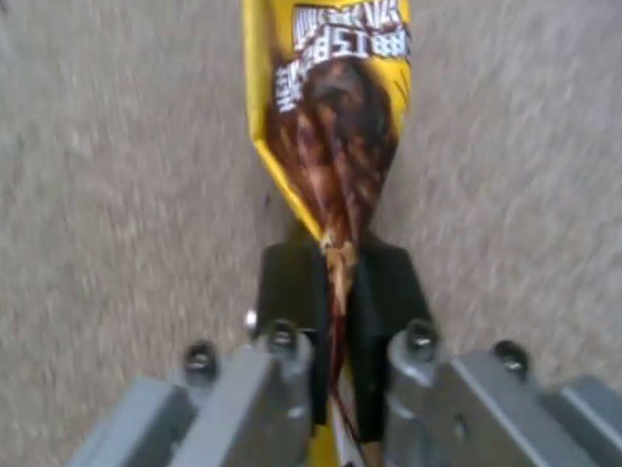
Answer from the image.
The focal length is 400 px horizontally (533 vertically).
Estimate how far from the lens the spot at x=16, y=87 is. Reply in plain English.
The depth of the spot at x=16, y=87 is 175 millimeters.
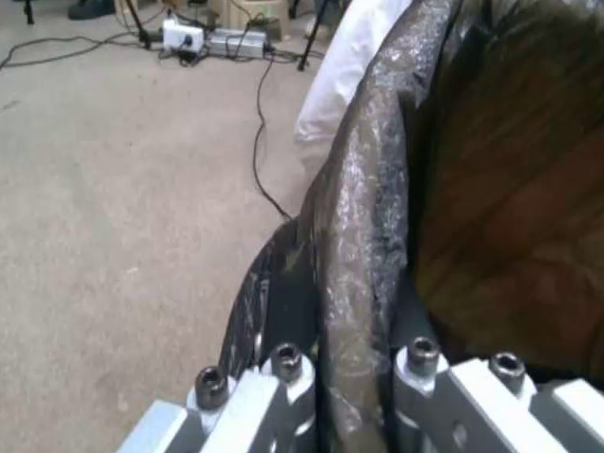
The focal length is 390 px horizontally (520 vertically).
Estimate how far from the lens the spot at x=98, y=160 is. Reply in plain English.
The depth of the spot at x=98, y=160 is 1051 millimeters.
